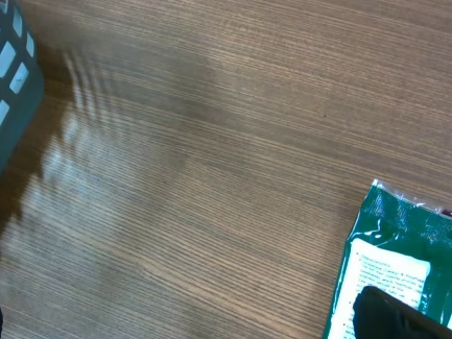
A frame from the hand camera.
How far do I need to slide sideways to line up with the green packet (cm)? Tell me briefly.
17.2 centimeters to the right, approximately.
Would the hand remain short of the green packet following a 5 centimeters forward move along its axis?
Yes.
